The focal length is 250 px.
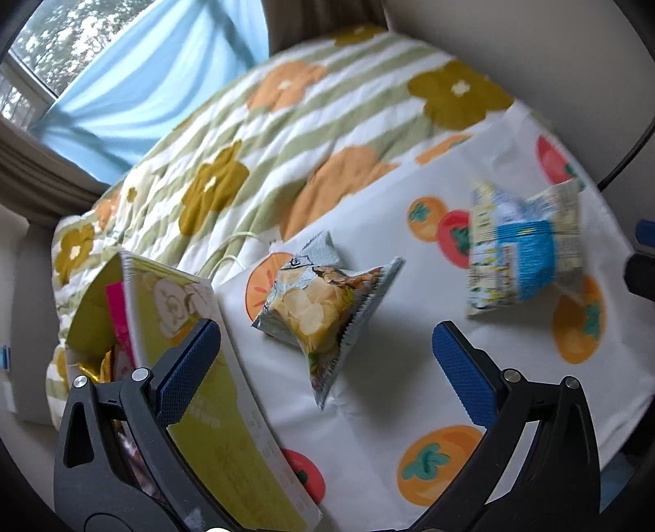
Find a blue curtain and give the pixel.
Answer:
(135,85)

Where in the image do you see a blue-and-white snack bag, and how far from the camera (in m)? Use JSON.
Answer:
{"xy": [524, 253], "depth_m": 0.158}

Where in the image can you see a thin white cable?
(224, 258)

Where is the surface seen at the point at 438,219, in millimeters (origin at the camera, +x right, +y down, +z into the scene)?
(120, -35, 254)

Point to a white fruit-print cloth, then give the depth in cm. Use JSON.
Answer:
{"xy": [388, 393], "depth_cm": 20.7}

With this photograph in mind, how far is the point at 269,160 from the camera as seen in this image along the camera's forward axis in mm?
637

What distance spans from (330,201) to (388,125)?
10.07 inches

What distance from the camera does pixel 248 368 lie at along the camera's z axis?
25.0 cm

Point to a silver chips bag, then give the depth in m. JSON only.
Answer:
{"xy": [323, 310], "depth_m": 0.172}

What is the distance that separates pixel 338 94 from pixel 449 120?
34.9 cm

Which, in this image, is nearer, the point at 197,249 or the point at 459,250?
the point at 459,250

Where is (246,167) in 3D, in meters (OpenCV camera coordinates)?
(-0.226, -0.234, 0.650)

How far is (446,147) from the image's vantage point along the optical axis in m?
0.285

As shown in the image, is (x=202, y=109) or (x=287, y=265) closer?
(x=287, y=265)

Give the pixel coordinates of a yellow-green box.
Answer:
(184, 327)

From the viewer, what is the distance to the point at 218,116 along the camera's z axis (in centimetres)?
80.4

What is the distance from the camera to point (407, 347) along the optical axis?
8.61 inches

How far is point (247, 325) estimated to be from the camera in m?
0.271

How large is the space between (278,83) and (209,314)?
2.813 ft

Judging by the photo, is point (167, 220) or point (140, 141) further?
point (140, 141)

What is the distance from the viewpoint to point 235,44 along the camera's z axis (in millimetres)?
827

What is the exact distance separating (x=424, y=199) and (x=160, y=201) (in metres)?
0.864

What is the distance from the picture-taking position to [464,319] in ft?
0.689
